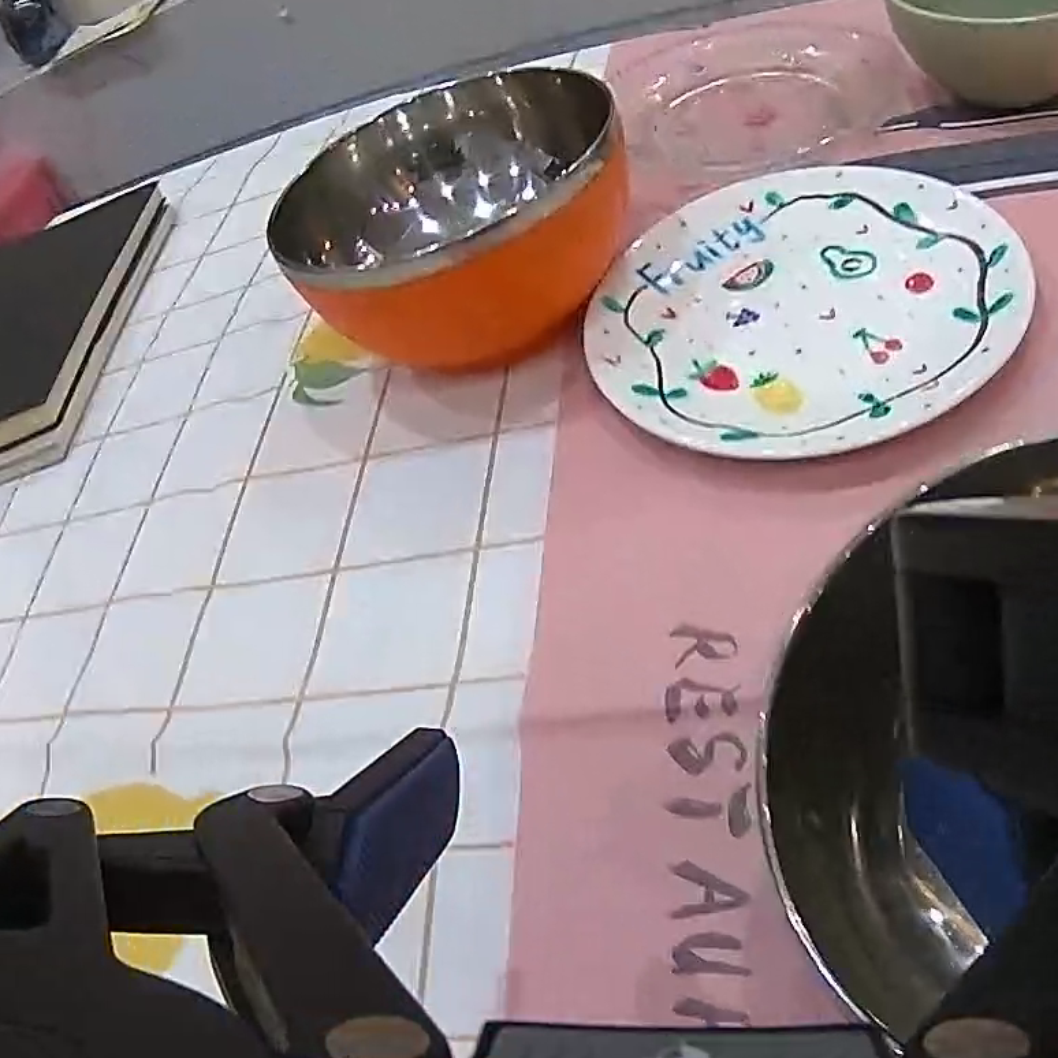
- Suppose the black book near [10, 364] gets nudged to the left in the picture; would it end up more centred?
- no
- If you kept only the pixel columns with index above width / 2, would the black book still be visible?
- no
